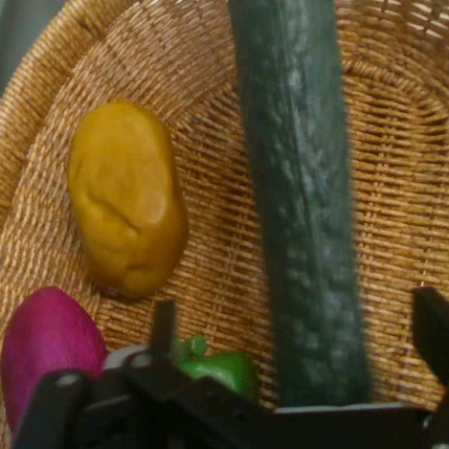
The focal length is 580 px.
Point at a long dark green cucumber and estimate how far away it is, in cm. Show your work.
Location: (287, 52)
Edge pixels: (257, 200), (348, 189)
Size in pixels = sqrt((348 - 257)**2 + (200 - 189)**2) = 92 px
True size ~ 2.7 cm
Depth = focal length * true size / size in pixels = 580 * 2.7 / 92 = 17.0 cm
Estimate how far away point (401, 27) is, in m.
0.271
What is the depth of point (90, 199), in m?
0.243
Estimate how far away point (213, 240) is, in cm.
28.4
